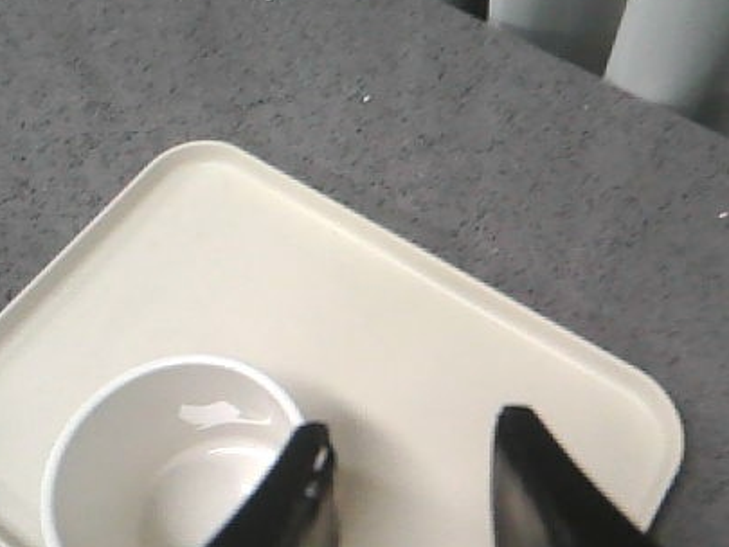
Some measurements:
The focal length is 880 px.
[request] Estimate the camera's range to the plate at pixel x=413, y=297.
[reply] Around 444 millimeters.
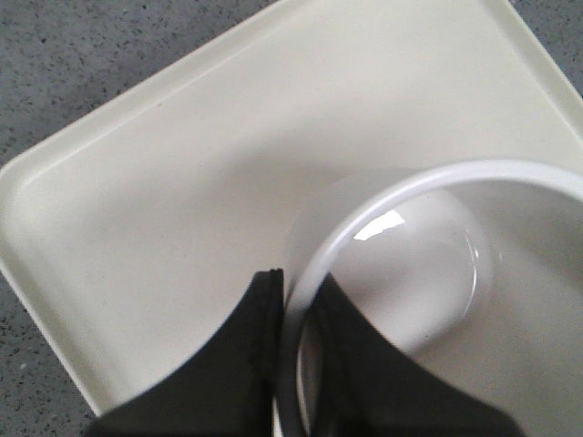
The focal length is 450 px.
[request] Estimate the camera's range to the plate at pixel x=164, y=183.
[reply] Around 238 millimeters.
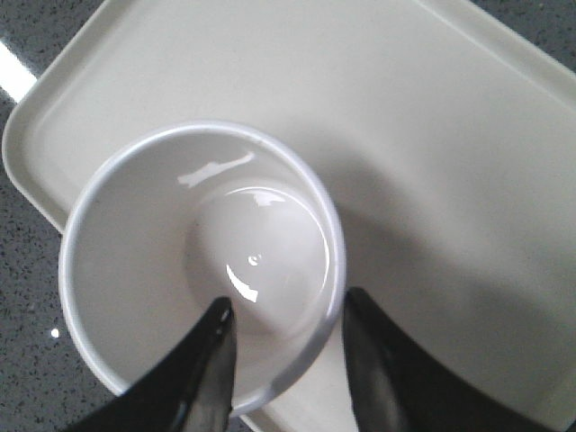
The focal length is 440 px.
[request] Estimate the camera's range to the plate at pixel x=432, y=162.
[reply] Around 220 millimeters.
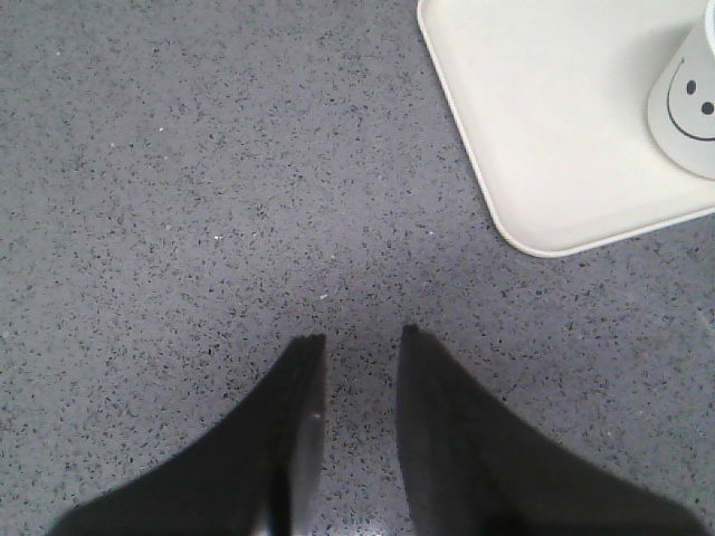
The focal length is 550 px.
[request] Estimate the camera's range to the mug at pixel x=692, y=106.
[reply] Around 307 millimeters.
